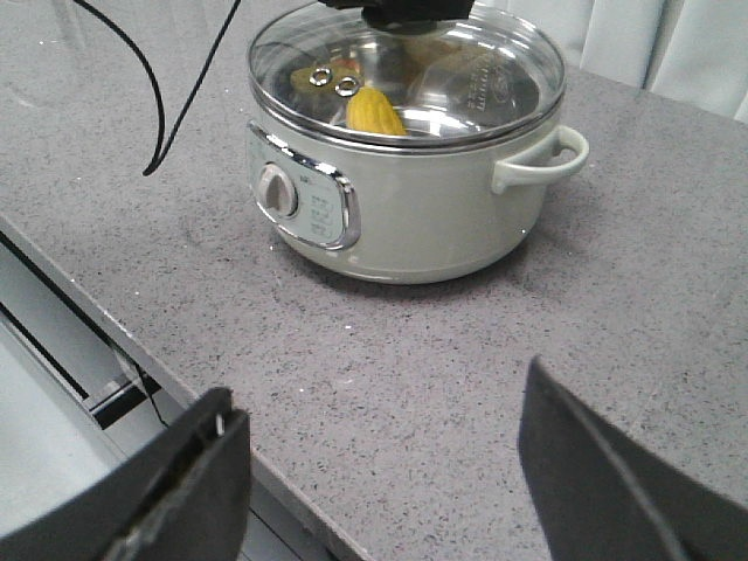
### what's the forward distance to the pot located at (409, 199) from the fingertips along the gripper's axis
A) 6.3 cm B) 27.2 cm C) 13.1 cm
B) 27.2 cm

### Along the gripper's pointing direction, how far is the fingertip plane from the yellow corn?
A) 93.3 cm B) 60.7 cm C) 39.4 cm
C) 39.4 cm

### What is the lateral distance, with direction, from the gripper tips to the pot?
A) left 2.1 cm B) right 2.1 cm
B) right 2.1 cm

